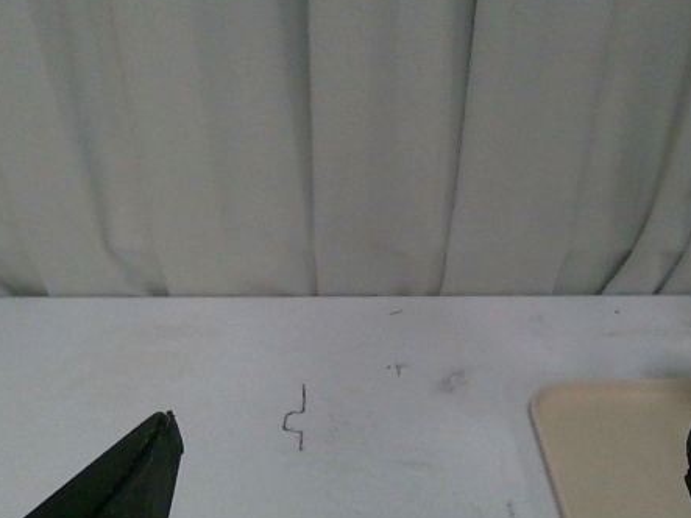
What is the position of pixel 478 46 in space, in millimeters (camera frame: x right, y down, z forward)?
(99, -158, 465)

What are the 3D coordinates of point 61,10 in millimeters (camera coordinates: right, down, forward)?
(-205, -180, 462)

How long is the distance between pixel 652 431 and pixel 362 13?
0.373 metres

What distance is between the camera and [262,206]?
0.551m

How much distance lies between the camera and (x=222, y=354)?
21.20 inches

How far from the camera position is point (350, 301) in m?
0.612

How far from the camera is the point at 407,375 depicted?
1.676ft

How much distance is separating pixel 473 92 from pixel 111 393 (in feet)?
1.216

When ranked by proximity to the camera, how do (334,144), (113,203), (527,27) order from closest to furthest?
(527,27)
(334,144)
(113,203)

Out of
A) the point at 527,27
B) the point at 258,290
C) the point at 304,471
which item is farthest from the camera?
the point at 258,290

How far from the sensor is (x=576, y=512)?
0.383m

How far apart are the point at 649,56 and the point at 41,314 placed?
0.580 meters

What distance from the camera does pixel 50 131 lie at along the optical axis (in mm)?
504

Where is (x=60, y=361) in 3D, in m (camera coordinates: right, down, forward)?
(-0.243, 0.088, 0.533)

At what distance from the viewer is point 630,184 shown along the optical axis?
1.791 ft

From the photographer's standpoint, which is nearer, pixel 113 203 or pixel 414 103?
pixel 414 103

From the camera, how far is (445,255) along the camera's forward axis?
1.908 feet

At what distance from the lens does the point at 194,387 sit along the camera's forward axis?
50.0cm

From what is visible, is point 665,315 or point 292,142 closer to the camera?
point 292,142

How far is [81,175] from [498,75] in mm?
348

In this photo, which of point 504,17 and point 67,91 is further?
point 67,91

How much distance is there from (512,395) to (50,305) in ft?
1.454

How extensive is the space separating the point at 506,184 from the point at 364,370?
199 millimetres
